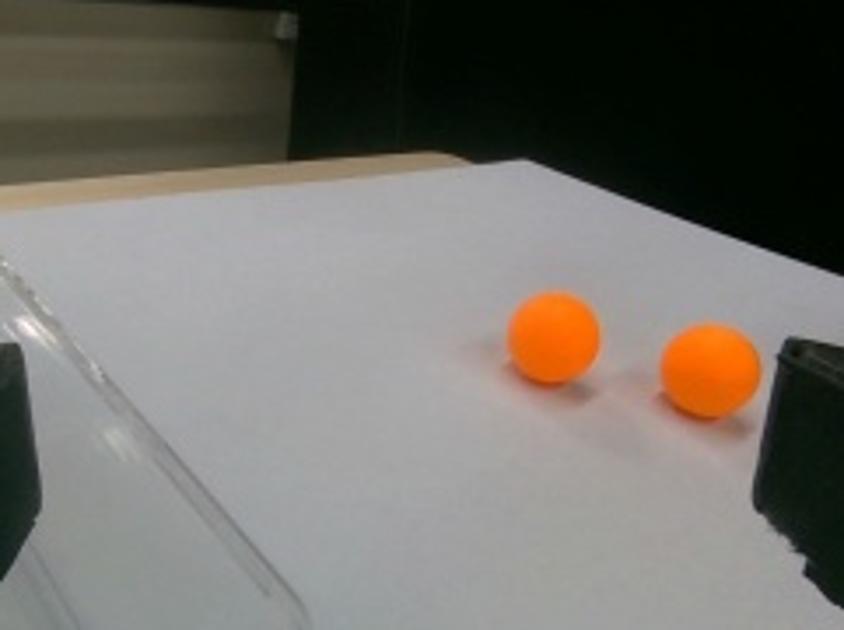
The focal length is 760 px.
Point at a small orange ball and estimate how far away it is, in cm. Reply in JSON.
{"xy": [551, 323], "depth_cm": 32.1}
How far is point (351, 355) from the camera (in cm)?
33.5
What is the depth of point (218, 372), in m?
0.31
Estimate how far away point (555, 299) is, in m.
0.33
